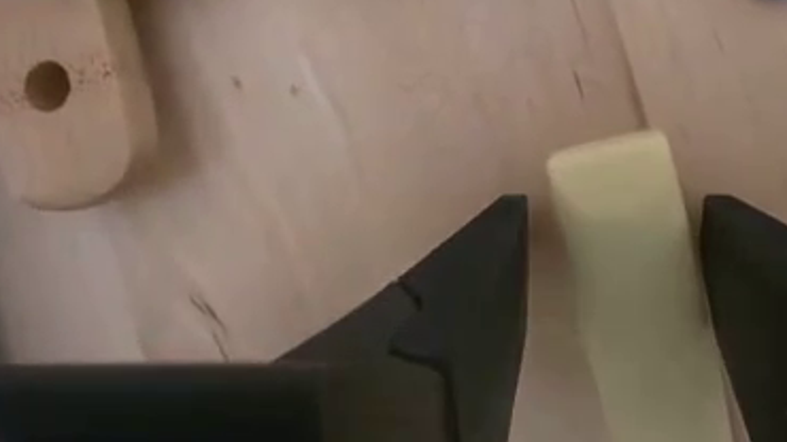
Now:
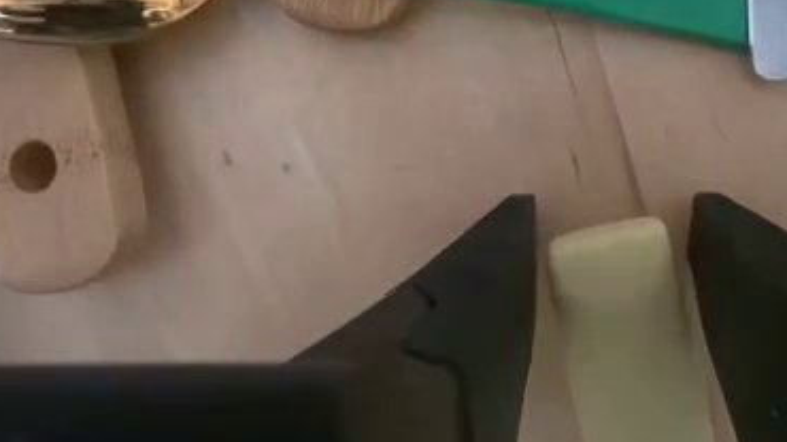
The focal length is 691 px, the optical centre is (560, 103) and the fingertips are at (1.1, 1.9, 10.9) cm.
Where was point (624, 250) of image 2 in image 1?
[627, 164]
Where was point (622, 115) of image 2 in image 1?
[624, 34]
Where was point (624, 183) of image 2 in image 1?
[627, 102]
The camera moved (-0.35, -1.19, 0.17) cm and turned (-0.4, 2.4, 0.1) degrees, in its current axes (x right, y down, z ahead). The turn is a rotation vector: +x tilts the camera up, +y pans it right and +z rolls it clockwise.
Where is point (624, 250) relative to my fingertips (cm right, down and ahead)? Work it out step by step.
In image 1: (627, 164)
Lens distortion: small
With the camera's turn undone = (627, 164) rotated by (0.4, -2.4, -0.1) degrees = (598, 159)
Disparity in y = 159 - 250 = -91 px
Pixels from centre = 159 - 103 = 56 px
Depth = (focal length × move down - pixels from centre × move ahead) / disparity = (691 × (-1.19) - 56 × 0.17) / (-91) = (-822.29 - 9.52) / (-91) = -831.81 / (-91) = 9.1 cm
Right of the camera = (x - centre x) × depth / focal length = (624 - 560) × 9.1 / 691 = 0.8 cm
Down from the camera = (y - centre y) × depth / focal length = (250 - 103) × 9.1 / 691 = 1.9 cm
Offset = (right, down, depth) - fingertips = (0.8, 1.9, 9.1) - (1.1, 1.9, 10.9) = (-0.3, 0.0, -1.8) cm
Is that point where the fingertips would close? yes
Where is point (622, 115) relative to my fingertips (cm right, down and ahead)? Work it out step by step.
In image 1: (624, 34)
Lens distortion: small
With the camera's turn undone = (624, 34) rotated by (0.4, -2.4, -0.1) degrees = (595, 29)
Disparity in y = 29 - 115 = -86 px
Pixels from centre = 29 - 103 = -74 px
Depth = (focal length × move down - pixels from centre × move ahead) / disparity = (691 × (-1.19) - (-74) × 0.17) / (-86) = (-822.29 - (-12.58)) / (-86) = -809.71 / (-86) = 9.4 cm
Right of the camera = (x - centre x) × depth / focal length = (622 - 560) × 9.4 / 691 = 0.8 cm
Down from the camera = (y - centre y) × depth / focal length = (115 - 103) × 9.4 / 691 = 0.2 cm
Offset = (right, down, depth) - fingertips = (0.8, 0.2, 9.4) - (1.1, 1.9, 10.9) = (-0.3, -1.7, -1.5) cm
Is that point where the fingertips would close? no
